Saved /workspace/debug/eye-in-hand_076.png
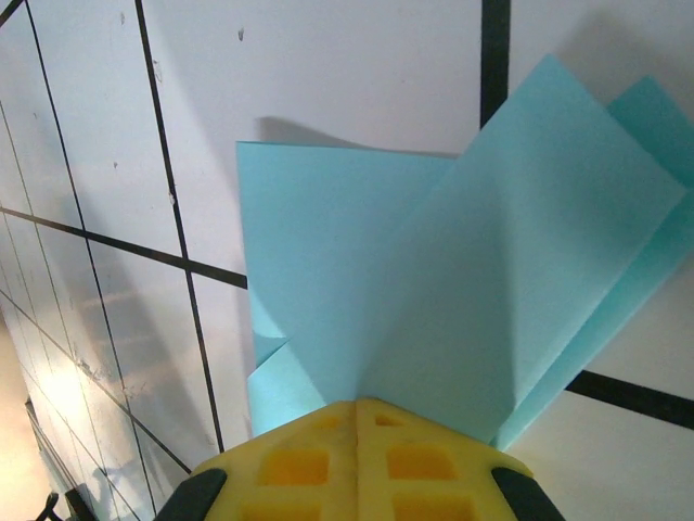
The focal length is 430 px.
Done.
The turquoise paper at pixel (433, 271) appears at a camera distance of 70 millimetres.
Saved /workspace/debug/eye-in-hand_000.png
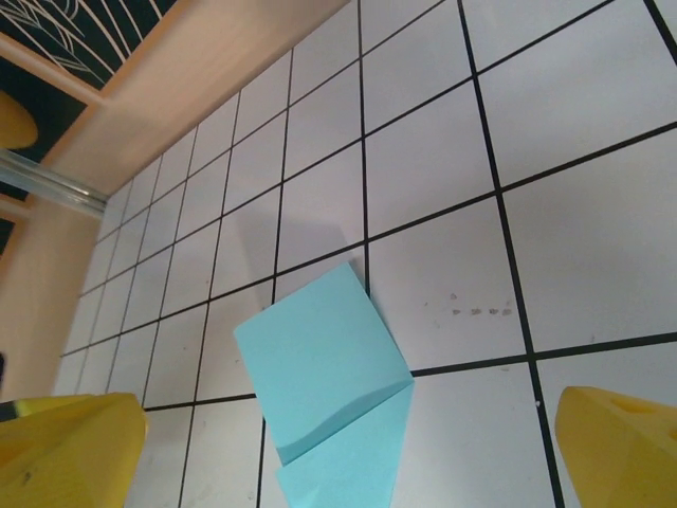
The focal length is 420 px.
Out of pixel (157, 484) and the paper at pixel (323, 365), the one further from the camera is pixel (157, 484).
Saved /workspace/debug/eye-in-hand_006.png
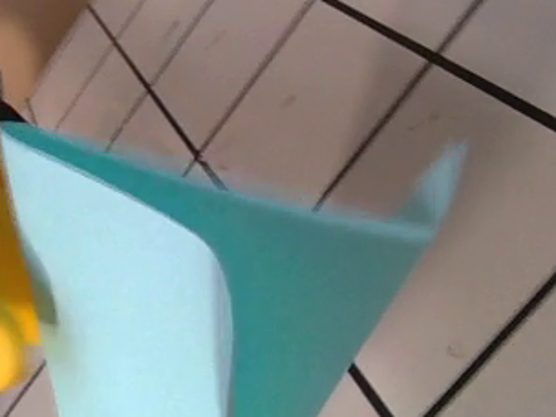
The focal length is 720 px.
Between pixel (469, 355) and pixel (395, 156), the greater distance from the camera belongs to pixel (395, 156).
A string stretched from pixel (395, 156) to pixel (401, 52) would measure 49 millimetres.
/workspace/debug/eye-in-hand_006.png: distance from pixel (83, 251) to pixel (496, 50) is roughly 182 millimetres
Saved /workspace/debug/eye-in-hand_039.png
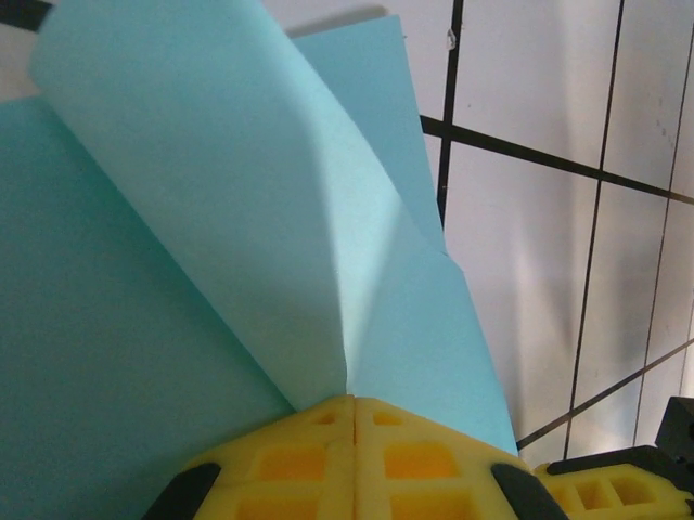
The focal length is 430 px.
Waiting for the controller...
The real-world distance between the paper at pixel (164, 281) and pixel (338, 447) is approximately 38 millimetres.
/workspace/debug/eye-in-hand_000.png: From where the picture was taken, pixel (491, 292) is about 234 millimetres away.
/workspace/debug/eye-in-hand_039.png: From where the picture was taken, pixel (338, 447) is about 69 millimetres away.
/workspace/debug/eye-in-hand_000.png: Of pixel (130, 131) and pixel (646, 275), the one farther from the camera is pixel (130, 131).
